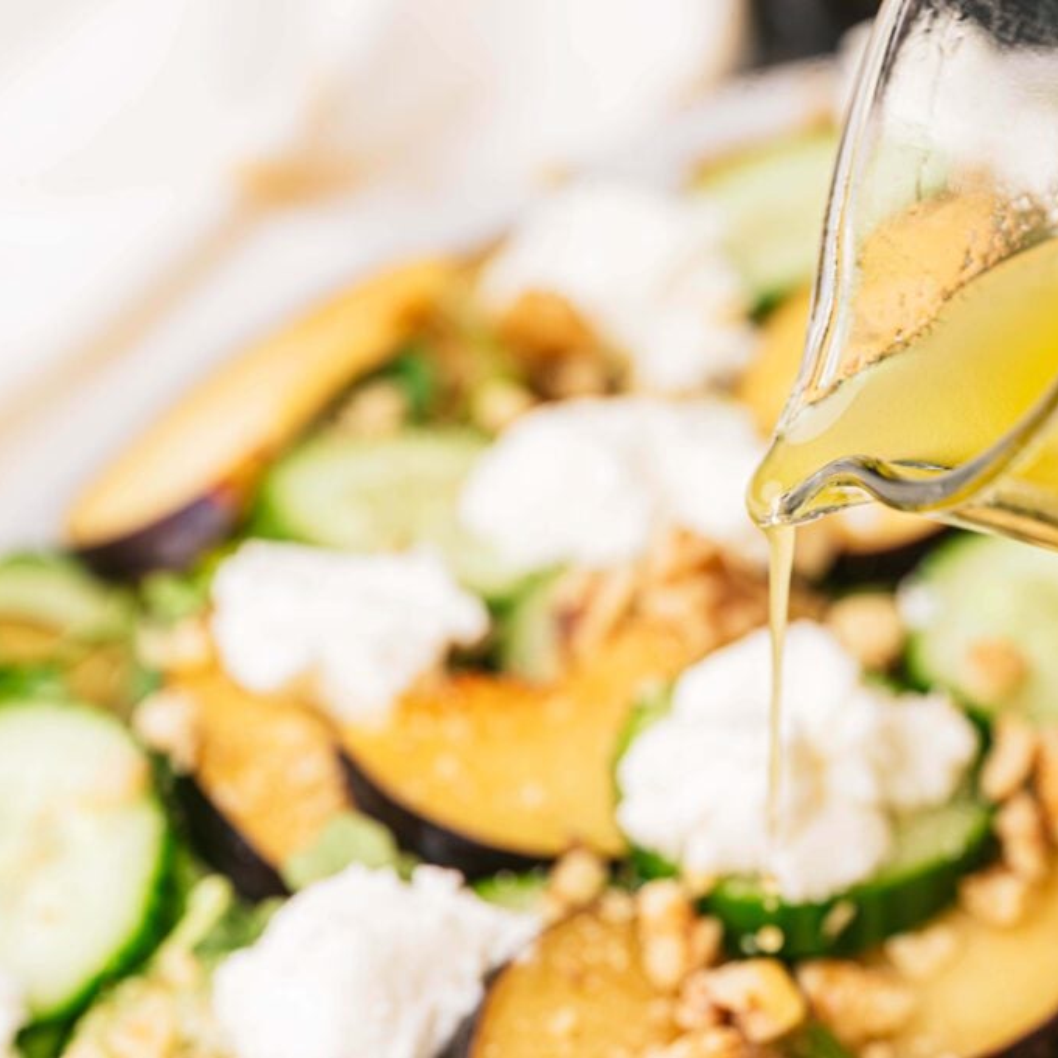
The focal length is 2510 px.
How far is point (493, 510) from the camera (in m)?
0.304
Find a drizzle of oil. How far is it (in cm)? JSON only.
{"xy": [776, 668], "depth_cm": 24.6}
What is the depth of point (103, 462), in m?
0.328
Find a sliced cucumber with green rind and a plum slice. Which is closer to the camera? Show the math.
Sliced cucumber with green rind: at (853, 909), depth ≈ 25.8 cm
Plum slice: at (243, 426), depth ≈ 31.9 cm
Compare the depths: 25.8 < 31.9
Closer to the camera: sliced cucumber with green rind
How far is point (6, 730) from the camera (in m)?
0.278
